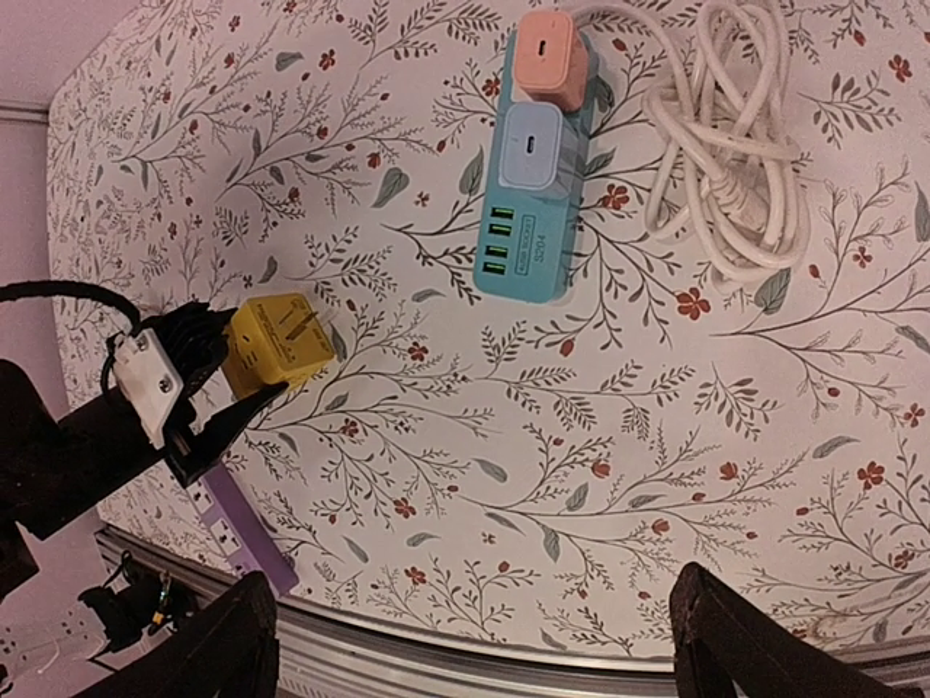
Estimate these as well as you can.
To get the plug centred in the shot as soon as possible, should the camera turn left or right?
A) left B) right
A
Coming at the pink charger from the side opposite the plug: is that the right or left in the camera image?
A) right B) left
A
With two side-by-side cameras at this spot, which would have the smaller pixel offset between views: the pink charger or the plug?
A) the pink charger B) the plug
B
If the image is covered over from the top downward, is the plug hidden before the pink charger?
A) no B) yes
A
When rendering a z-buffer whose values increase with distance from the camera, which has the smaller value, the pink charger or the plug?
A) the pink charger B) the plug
A
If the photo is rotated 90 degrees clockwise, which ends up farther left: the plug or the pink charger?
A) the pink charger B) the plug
B
